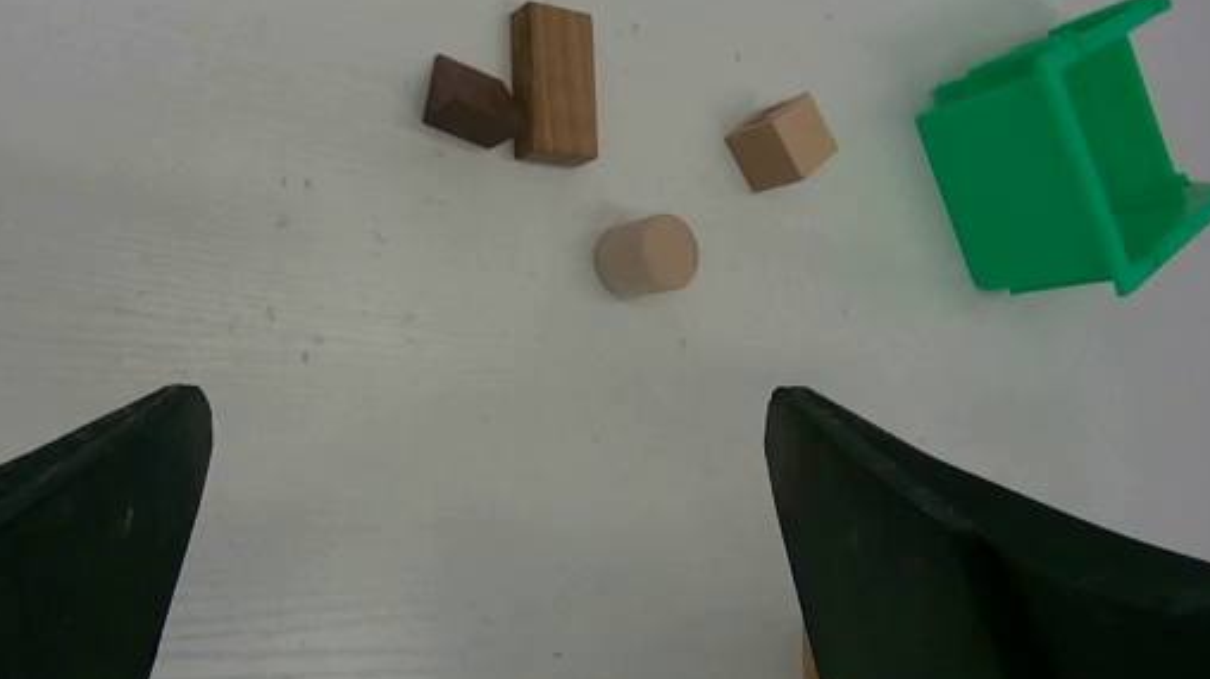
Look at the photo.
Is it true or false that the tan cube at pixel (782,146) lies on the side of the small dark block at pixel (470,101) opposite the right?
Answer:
false
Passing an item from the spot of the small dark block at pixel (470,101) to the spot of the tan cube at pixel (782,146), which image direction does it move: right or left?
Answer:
right
